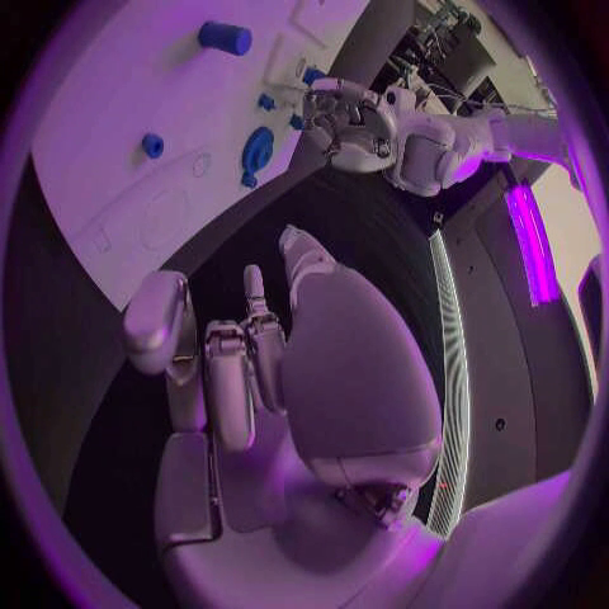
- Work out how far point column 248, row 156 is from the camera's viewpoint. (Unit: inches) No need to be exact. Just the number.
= 8
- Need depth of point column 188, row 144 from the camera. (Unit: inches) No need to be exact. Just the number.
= 4
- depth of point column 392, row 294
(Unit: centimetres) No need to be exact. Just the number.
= 110
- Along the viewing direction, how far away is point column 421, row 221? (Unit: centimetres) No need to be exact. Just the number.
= 207
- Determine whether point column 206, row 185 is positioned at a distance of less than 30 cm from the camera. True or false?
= True
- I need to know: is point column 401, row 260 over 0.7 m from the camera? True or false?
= True
